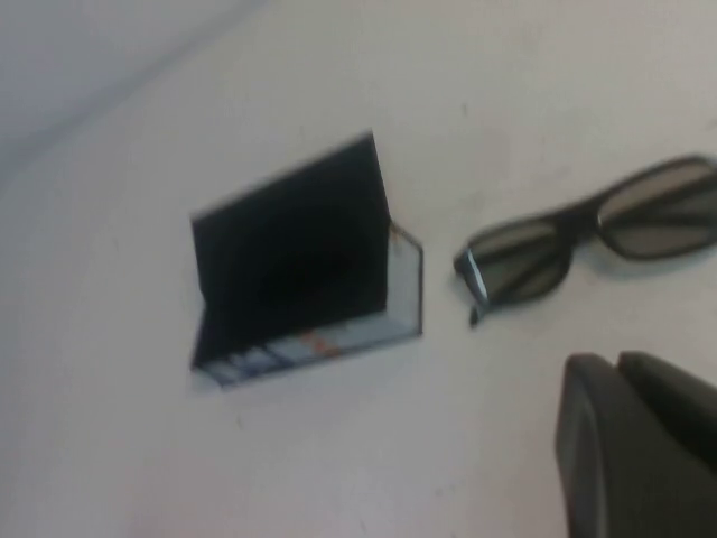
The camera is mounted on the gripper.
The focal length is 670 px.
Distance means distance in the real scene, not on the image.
[INFO] distance between the point at 337,114 and the point at 95,302: 31.0 cm
[INFO] the point at 337,114 depth (from camera): 57.5 cm
[INFO] distance the point at 170,213 to the point at 305,466: 35.2 cm
[INFO] the point at 204,340 range from camera: 47.3 cm
[INFO] which farther the point at 543,275 or the point at 95,302: the point at 95,302
[INFO] Euclidean the point at 543,275–the point at 204,340: 23.9 cm
